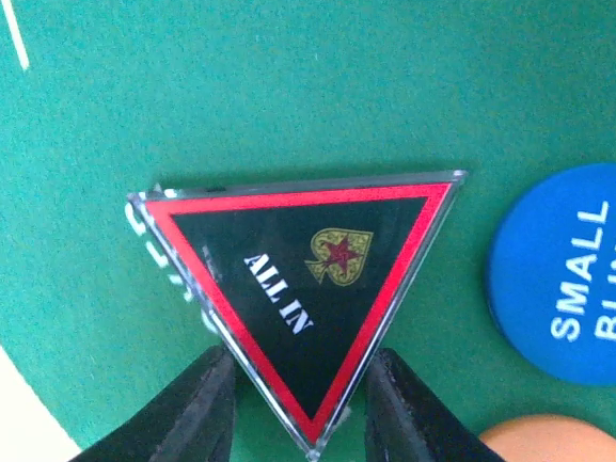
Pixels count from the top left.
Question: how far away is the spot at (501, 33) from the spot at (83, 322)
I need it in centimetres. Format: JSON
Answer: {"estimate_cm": 11.2}

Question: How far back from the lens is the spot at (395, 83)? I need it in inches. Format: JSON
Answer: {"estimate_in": 3.5}

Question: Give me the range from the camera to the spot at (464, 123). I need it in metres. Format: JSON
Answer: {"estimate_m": 0.090}

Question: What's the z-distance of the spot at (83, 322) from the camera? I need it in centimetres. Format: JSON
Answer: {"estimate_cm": 9.5}

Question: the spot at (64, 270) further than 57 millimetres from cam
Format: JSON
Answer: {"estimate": true}

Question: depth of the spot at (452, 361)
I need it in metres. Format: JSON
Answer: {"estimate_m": 0.095}

